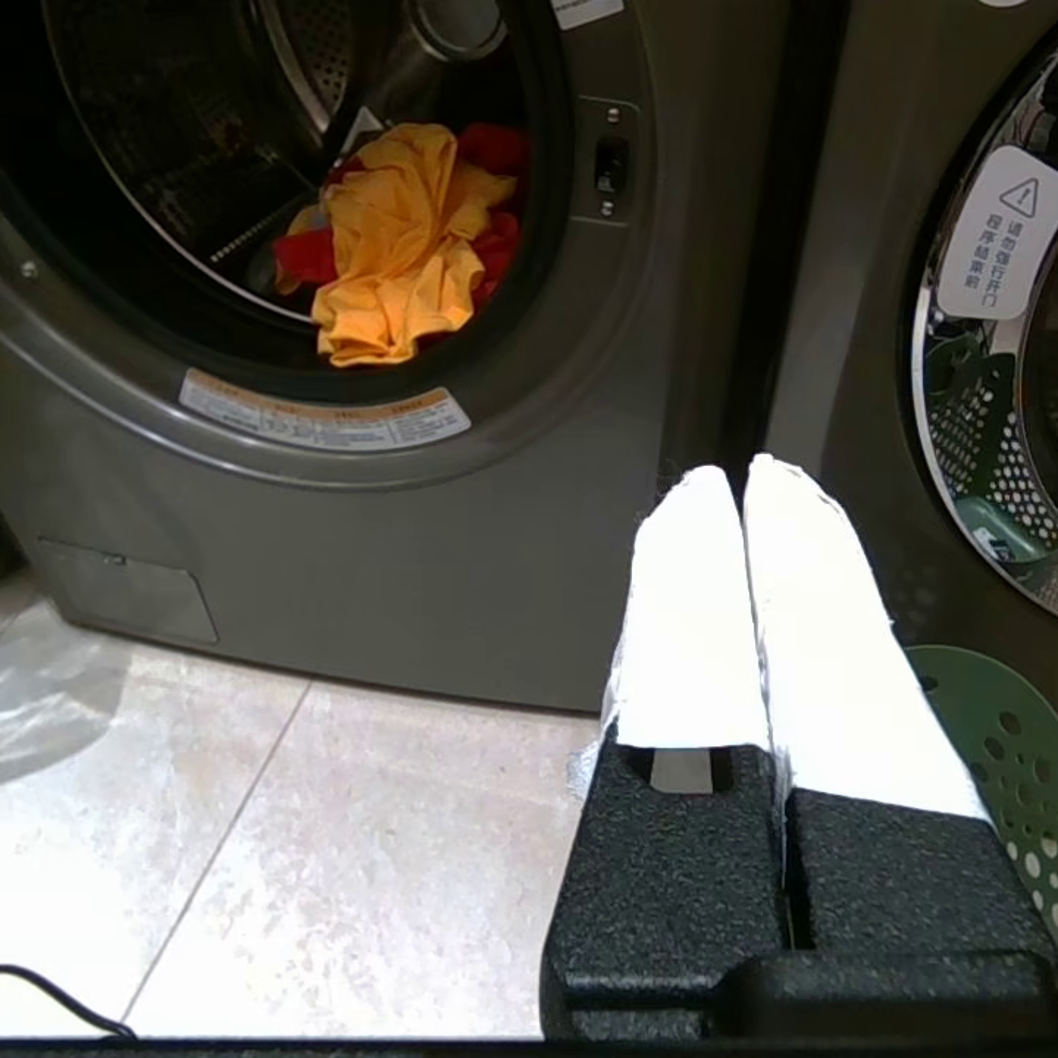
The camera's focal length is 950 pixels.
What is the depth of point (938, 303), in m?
0.567
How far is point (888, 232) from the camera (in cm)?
55.5
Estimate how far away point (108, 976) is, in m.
0.767
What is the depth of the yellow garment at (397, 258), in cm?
76.6
